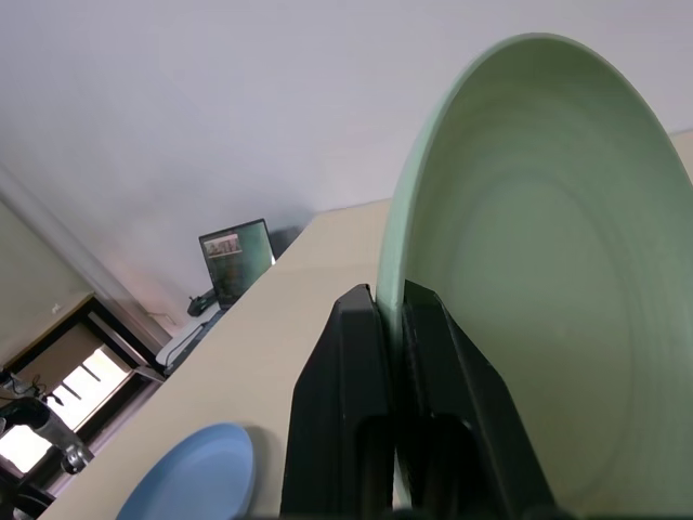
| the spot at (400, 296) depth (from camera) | 7.8cm. |
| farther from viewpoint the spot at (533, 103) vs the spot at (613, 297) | The spot at (613, 297). |
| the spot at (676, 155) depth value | 17.2cm. |
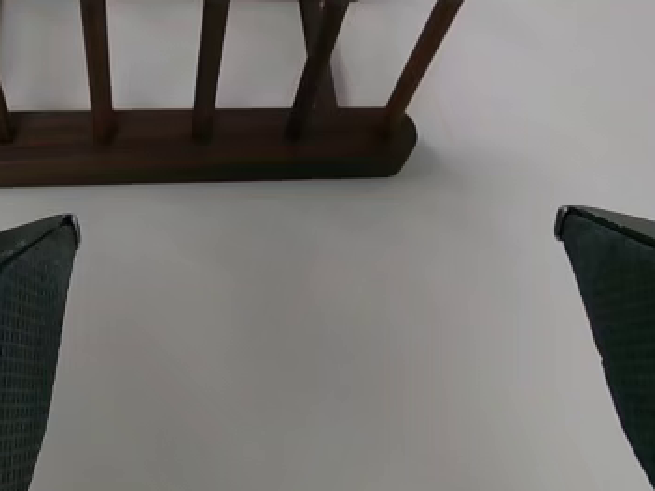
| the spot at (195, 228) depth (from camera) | 27.3cm. |
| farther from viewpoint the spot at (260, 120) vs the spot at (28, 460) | The spot at (260, 120). |
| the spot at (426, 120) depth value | 31.4cm. |
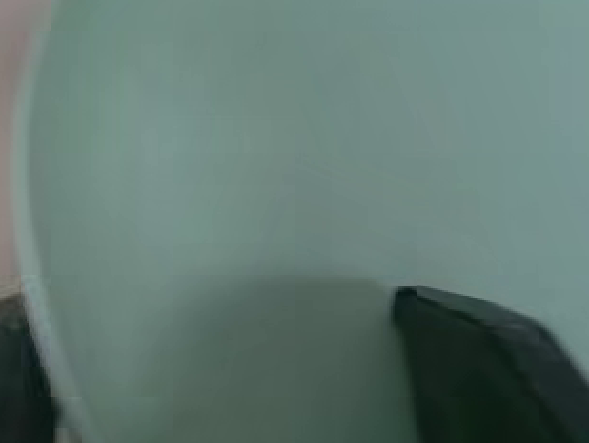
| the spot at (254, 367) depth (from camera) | 10.1cm. |
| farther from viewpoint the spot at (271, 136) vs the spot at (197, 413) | The spot at (271, 136). |
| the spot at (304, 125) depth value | 12.3cm. |
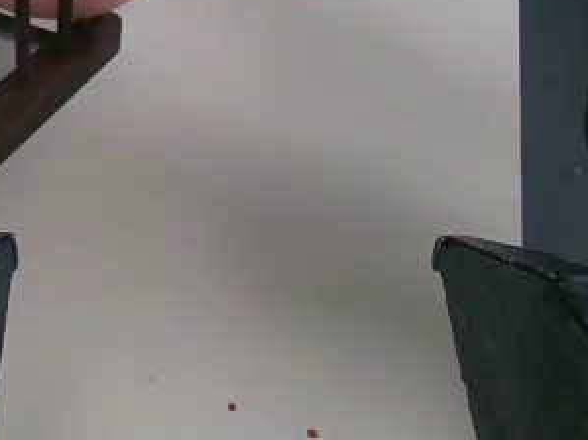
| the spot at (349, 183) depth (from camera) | 36.3cm. |
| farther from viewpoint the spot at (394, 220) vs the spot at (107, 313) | The spot at (394, 220). |
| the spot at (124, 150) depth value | 34.7cm. |
